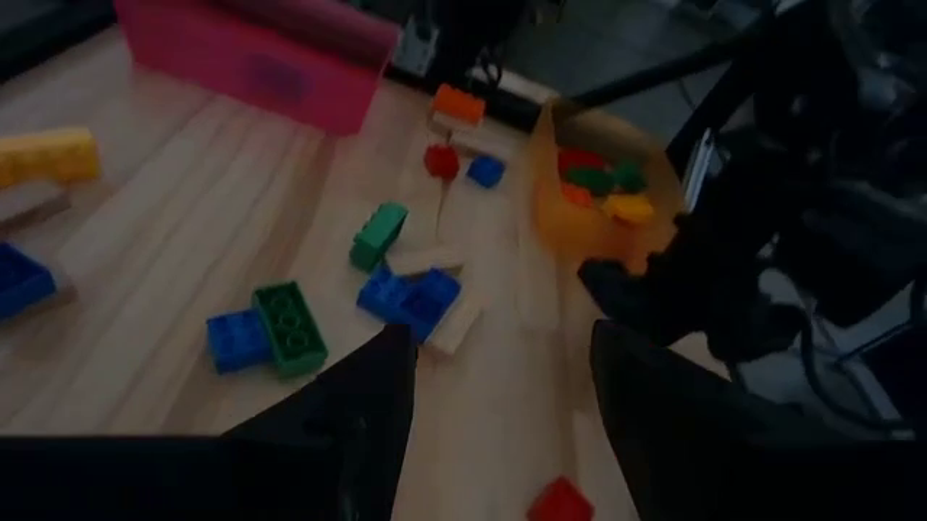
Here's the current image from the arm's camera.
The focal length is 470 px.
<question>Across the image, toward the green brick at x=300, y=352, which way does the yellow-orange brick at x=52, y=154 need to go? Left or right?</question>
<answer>right</answer>
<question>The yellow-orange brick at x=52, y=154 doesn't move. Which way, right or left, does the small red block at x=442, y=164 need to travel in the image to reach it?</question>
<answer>left</answer>
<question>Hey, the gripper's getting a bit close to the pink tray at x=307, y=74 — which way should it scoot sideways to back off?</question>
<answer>right</answer>
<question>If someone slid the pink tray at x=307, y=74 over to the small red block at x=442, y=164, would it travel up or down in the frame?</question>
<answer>down</answer>
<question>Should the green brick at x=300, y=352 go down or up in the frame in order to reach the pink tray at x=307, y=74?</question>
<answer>up</answer>
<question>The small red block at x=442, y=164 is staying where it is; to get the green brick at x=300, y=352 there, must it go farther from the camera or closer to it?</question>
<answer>farther</answer>
